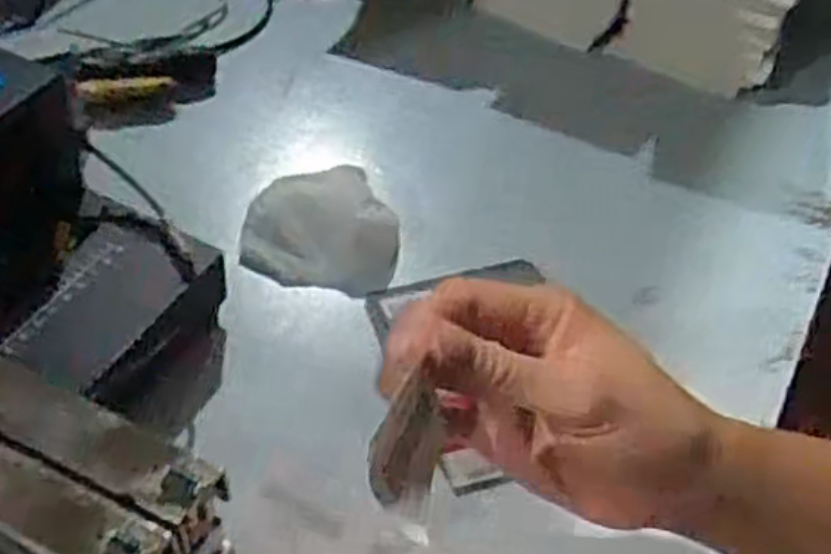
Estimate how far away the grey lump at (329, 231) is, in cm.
56.4
